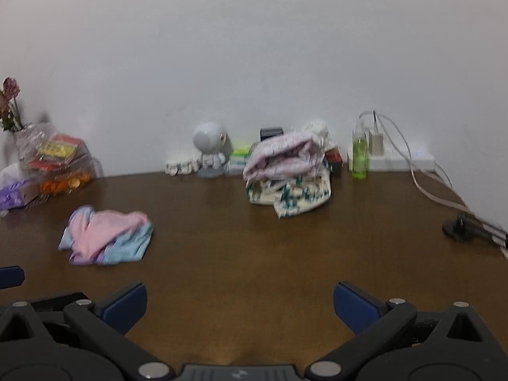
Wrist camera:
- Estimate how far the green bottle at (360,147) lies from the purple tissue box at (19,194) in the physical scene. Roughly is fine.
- 100cm
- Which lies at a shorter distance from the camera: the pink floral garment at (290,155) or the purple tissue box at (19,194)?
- the pink floral garment
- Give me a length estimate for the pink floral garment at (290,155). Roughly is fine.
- 13cm
